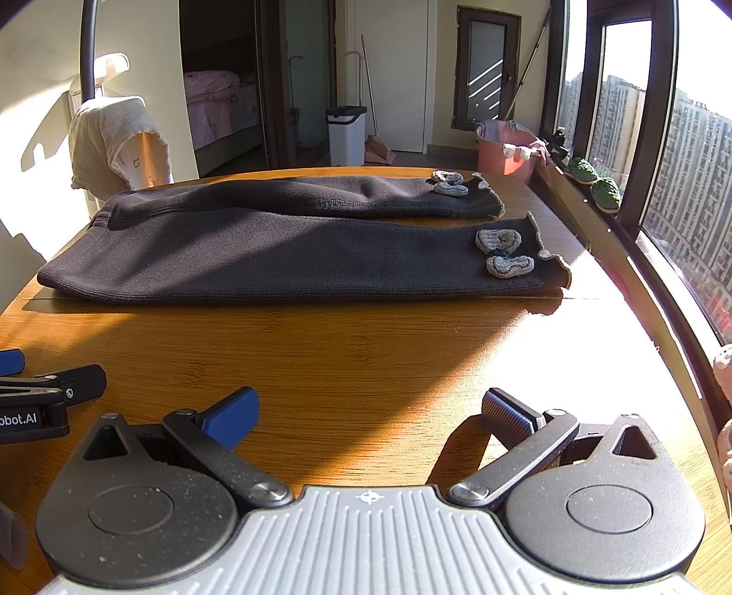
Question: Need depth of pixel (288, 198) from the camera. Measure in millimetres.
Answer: 288

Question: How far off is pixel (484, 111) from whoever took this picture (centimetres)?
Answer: 207.9

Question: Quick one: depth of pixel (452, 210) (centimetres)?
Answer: 29.6

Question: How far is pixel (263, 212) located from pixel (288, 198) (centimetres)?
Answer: 2.6

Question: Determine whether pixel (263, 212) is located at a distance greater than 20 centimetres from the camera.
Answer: Yes.

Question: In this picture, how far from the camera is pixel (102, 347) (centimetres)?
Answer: 17.7

